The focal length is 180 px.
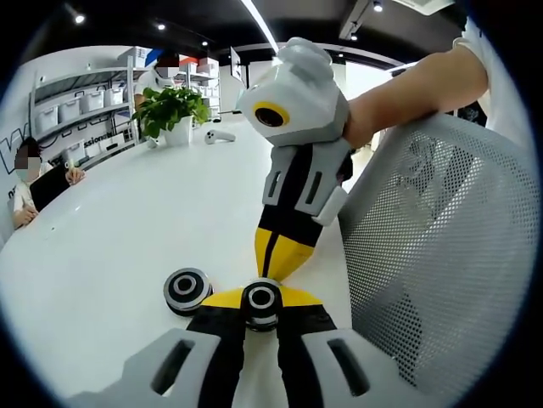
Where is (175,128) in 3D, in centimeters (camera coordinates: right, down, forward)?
(-40.4, -34.0, 65.1)

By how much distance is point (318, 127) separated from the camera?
0.375ft

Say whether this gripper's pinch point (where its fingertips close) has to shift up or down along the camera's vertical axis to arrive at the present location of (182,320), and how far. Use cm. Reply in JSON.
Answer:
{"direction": "down", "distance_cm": 3.4}

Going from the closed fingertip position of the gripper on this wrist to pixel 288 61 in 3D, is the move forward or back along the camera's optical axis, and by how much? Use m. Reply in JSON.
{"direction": "back", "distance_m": 0.020}

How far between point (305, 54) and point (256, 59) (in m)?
6.12

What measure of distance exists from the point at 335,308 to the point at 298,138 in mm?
145

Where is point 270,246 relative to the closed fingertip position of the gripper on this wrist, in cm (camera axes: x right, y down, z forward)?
(-0.2, -2.6, 3.1)

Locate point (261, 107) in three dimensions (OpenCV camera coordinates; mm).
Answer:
(-5, -71, 114)

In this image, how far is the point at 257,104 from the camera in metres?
0.11

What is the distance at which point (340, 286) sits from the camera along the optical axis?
5.67 inches

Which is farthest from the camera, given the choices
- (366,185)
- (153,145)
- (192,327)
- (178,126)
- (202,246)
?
(153,145)

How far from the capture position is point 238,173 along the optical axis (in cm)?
37.5

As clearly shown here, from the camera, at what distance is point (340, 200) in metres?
0.12

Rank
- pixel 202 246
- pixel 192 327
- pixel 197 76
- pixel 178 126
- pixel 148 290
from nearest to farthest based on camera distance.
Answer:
1. pixel 192 327
2. pixel 148 290
3. pixel 202 246
4. pixel 178 126
5. pixel 197 76

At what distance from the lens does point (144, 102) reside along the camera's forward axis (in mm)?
552

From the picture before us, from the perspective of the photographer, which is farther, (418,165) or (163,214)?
(163,214)

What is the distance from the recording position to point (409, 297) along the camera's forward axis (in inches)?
3.92

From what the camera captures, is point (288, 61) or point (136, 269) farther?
point (136, 269)

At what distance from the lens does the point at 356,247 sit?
0.19m

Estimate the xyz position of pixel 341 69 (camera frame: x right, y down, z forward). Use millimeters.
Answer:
(2263, -4249, 3968)

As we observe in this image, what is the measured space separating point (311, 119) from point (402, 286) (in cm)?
15.6

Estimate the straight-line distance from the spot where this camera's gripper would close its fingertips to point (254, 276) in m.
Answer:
0.05

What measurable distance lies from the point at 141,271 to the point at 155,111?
705 mm

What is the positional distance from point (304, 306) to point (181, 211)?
9.08 inches

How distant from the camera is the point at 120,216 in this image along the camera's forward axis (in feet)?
0.79

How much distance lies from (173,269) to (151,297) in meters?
0.04
